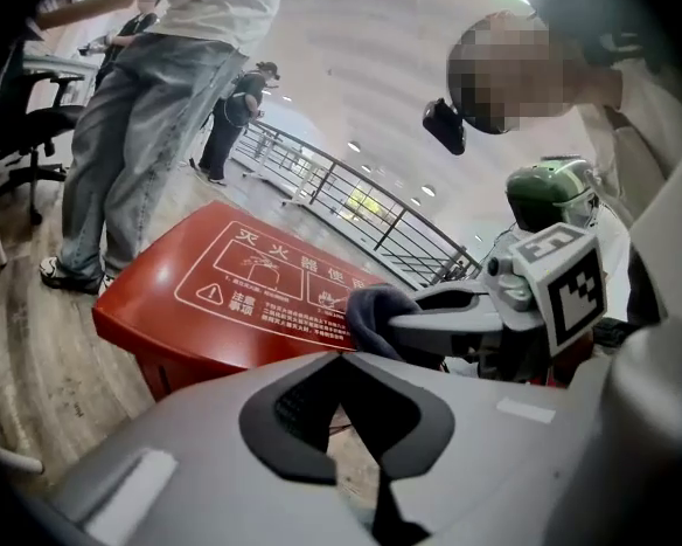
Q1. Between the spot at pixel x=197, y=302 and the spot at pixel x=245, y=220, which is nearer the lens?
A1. The spot at pixel x=197, y=302

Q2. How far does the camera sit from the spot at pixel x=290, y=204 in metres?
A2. 2.591 m

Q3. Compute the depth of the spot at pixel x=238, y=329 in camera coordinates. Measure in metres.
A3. 0.104 m

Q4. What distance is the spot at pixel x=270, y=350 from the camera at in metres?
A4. 0.108 m

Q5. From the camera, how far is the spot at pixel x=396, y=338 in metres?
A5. 0.152 m

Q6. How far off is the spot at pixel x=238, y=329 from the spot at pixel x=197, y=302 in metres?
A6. 0.033 m

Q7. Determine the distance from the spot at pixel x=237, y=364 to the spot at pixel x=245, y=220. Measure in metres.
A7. 0.173 m

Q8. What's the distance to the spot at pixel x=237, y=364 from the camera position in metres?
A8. 0.088 m

